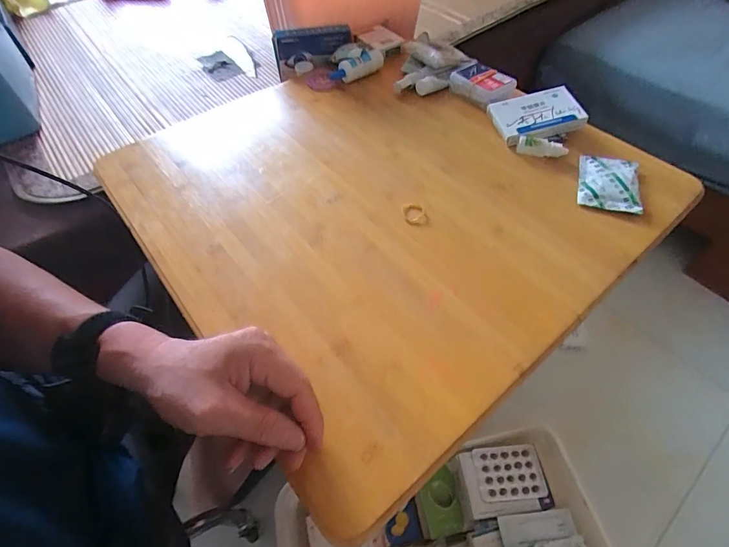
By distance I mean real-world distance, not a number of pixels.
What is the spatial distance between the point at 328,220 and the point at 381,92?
0.947 feet

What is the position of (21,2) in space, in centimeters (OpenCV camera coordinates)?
(-84.0, -66.3, 92.9)

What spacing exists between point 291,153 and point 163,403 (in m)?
0.380

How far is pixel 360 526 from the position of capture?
27.8 centimetres

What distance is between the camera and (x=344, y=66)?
0.617m

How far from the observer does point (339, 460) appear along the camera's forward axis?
0.992 feet

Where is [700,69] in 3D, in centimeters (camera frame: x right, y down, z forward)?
(76.0, -46.2, 85.9)

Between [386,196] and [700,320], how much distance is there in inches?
36.24

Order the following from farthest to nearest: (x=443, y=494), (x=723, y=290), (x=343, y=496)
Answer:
1. (x=723, y=290)
2. (x=443, y=494)
3. (x=343, y=496)

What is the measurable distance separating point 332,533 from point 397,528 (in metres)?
0.289

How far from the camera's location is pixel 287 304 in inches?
15.17

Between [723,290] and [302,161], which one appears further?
[723,290]

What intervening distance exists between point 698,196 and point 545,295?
280mm

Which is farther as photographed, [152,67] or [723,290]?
[723,290]

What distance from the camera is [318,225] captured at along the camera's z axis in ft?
1.456

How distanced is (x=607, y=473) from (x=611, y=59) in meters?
0.965

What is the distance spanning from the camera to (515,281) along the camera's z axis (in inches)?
15.68

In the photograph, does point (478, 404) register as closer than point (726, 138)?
Yes

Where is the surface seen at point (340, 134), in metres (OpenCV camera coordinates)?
(-0.035, -0.202, 0.550)

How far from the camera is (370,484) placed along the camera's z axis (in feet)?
0.959

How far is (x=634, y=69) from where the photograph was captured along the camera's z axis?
0.896 m

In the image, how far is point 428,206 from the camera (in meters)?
0.469

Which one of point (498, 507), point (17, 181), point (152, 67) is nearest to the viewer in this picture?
point (498, 507)
